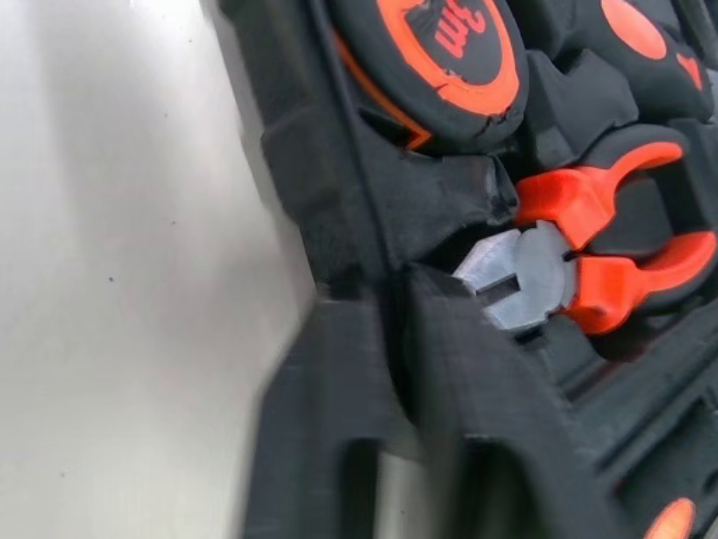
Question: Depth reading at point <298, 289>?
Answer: 11.8 cm

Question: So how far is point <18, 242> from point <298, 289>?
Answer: 5.2 cm

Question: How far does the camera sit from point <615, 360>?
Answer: 13.4 cm

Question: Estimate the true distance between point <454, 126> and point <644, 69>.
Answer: 9.4 cm

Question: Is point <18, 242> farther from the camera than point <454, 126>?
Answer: Nope

